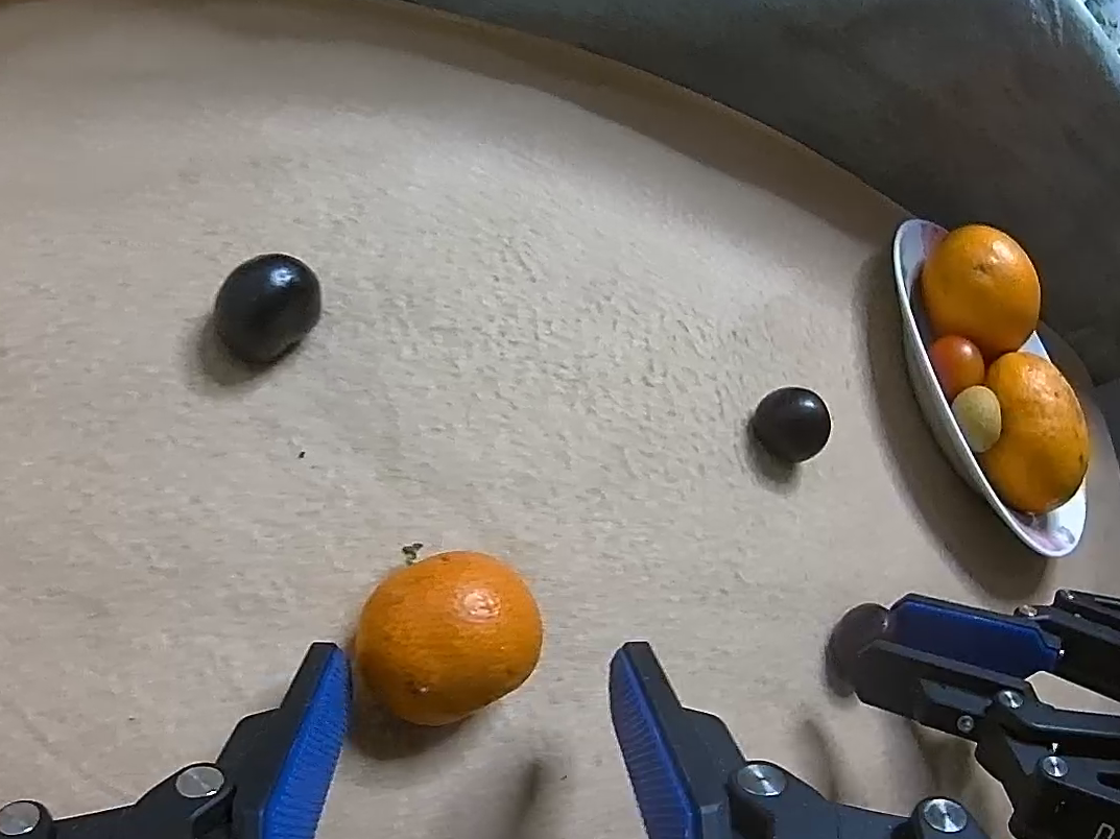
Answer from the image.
> Does a 2 centimetres opening suffice to grasp the bright orange mandarin across its width?
A) Yes
B) No
B) No
> What depth does the camera see the loaded plate at?
A) 8 centimetres
B) 5 centimetres
C) 20 centimetres
D) 13 centimetres
C) 20 centimetres
> Kindly provide the distance between the tan blanket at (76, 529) and the loaded plate at (927, 367).
A) 16 centimetres
B) 9 centimetres
C) 28 centimetres
C) 28 centimetres
